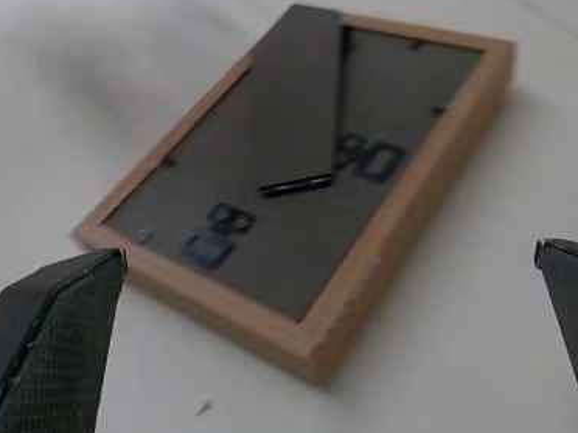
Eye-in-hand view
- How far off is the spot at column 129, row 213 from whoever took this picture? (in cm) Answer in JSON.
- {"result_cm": 24.7}
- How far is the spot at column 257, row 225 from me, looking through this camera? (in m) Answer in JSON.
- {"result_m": 0.222}
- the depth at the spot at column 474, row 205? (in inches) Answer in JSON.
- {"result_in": 9.0}
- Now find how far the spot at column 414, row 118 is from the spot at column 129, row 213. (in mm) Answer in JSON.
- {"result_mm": 119}
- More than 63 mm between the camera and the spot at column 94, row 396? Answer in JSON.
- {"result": true}
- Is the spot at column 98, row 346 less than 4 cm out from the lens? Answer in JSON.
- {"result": false}
